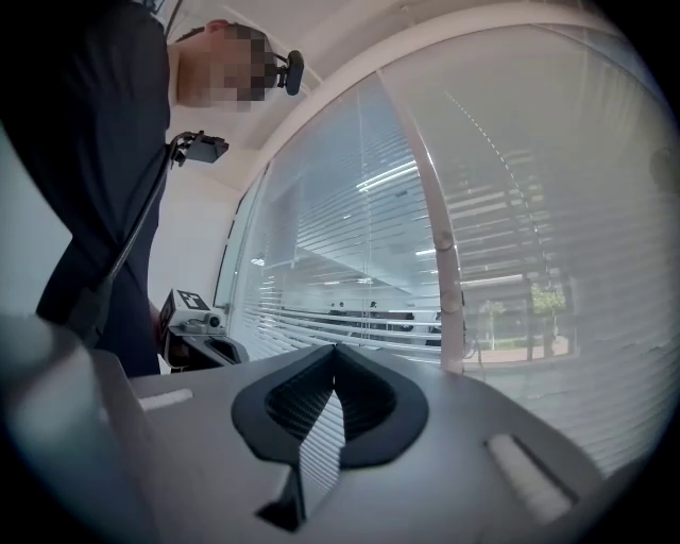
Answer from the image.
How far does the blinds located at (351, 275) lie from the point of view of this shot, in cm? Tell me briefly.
It's roughly 38.6 centimetres from the lens.
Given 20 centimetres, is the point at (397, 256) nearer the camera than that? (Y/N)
N
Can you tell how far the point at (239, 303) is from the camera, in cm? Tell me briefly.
I'd say 80.8 centimetres.
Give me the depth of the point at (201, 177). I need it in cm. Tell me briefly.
Maybe 146.1 centimetres.
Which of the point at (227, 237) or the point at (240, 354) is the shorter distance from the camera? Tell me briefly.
The closer one is the point at (240, 354).
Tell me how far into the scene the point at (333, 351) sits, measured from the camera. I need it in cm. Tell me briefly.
That's 10.2 centimetres.
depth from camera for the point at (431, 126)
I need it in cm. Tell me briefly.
It's 29.7 centimetres away.
